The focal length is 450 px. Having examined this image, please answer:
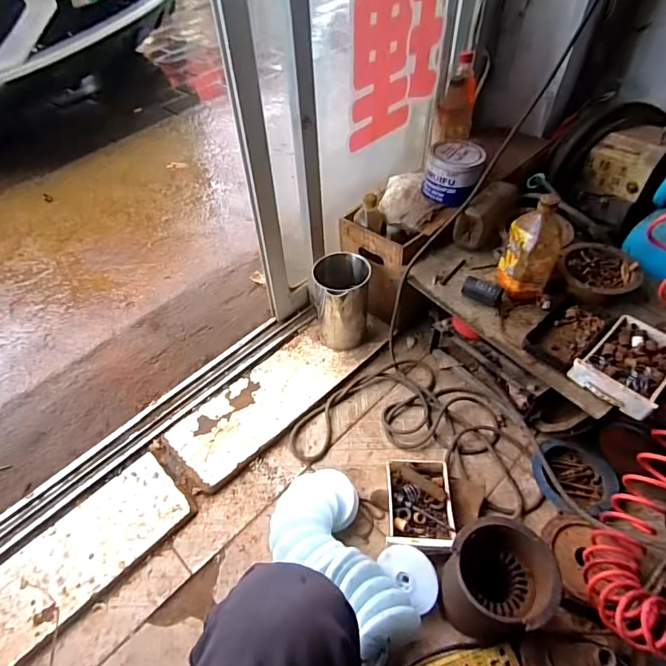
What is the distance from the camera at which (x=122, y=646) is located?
740 mm

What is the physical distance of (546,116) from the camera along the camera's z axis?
1.362 m

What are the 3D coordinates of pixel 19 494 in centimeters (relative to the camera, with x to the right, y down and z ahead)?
(-71.4, 36.7, 95.0)

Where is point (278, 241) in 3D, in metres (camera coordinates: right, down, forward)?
(-0.133, -0.214, 1.071)

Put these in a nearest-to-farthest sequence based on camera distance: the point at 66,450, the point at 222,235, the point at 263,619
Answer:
the point at 263,619 → the point at 66,450 → the point at 222,235

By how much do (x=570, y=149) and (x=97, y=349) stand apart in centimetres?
140.0

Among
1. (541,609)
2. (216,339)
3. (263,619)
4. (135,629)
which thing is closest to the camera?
(263,619)

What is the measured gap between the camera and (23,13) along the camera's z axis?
5.109 feet

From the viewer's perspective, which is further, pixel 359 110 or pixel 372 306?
pixel 372 306

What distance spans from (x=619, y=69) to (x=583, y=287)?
0.924 metres

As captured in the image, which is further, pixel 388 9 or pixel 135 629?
pixel 388 9

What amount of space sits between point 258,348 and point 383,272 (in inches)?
15.05

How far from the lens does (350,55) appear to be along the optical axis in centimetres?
92.6

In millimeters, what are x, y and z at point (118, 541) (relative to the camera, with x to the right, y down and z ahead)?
(-439, 428, 859)

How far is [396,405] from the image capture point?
1070mm

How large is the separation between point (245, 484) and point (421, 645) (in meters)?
0.450

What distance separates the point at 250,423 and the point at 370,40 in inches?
33.45

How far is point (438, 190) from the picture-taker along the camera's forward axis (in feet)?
3.684

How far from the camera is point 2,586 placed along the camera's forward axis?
81.0 centimetres

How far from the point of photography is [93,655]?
736 millimetres

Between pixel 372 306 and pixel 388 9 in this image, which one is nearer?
pixel 388 9

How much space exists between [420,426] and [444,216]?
1.650 ft

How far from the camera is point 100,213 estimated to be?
1.563 metres
